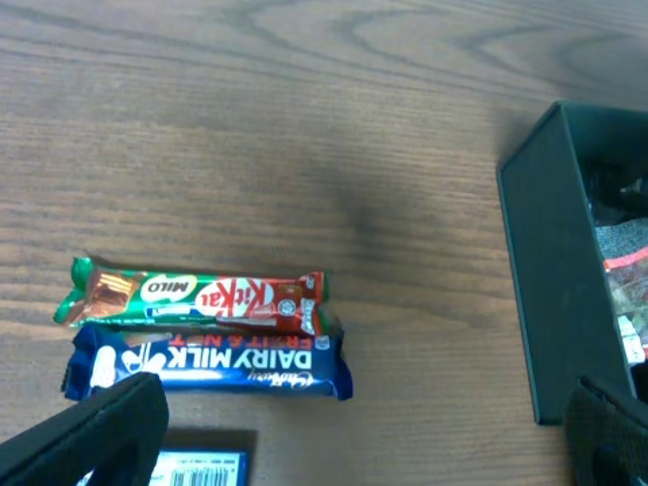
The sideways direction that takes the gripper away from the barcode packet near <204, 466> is right.
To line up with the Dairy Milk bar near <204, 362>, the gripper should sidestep left.
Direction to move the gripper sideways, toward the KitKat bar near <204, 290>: left.
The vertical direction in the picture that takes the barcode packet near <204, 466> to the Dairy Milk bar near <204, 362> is up.
